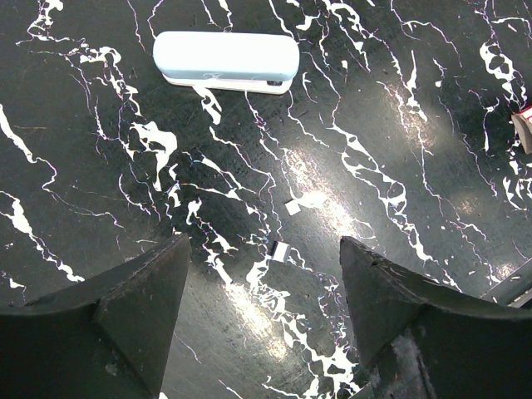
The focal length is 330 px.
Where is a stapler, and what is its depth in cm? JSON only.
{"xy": [258, 62], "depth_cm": 22.6}
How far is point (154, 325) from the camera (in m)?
0.106
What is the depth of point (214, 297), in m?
0.280
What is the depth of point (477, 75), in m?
0.299
